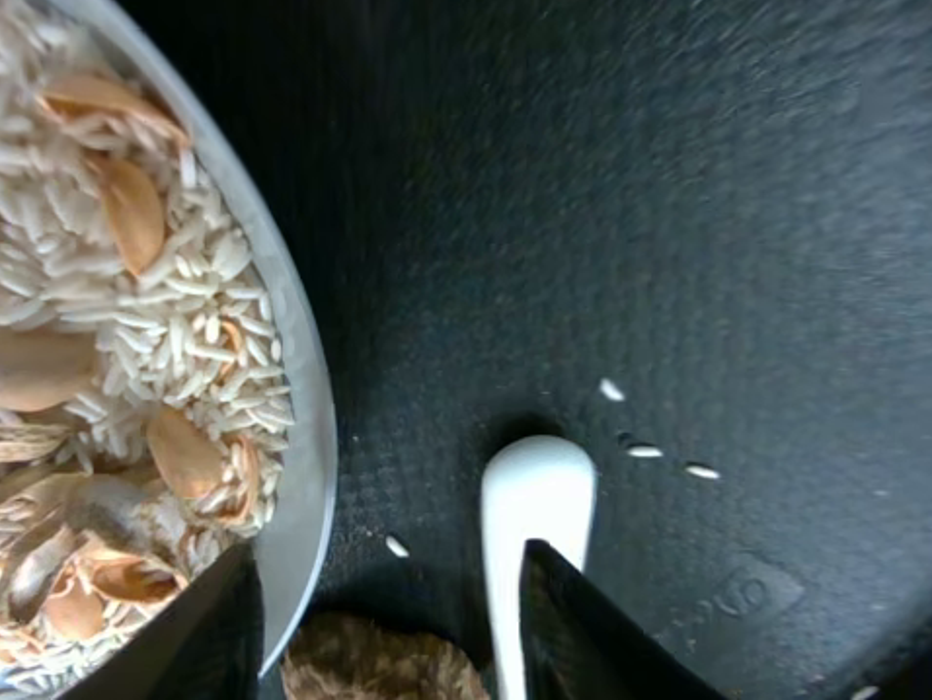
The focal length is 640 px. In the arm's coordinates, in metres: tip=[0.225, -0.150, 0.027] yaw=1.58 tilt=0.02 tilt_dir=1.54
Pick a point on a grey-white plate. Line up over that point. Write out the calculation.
Grey-white plate: at (301, 369)
Spot straight below the gripper: (386, 441)
Error right in the picture ≈ -0.014 m
Error up in the picture ≈ 0.024 m
Picture right, in the arm's axes = (cos(yaw), sin(yaw)) = (cos(1.58), sin(1.58)) = (-0.009, 1.000)
Picture up, in the arm's axes = (-sin(yaw), cos(yaw)) = (-1.000, -0.009)
Move = error right × picture right + error up × picture up = -0.014 × (-0.009, 1.000) + 0.024 × (-1.000, -0.009) = (-0.024, -0.014) m
New position = tip + move = (0.225, -0.150) + (-0.024, -0.014) = (0.201, -0.164) m
Distance to move = √((-0.024)² + (-0.014)²) = 0.028 m
Lined up before the move (within 0.02 m)? 0.028 ≥ 0.02, so no
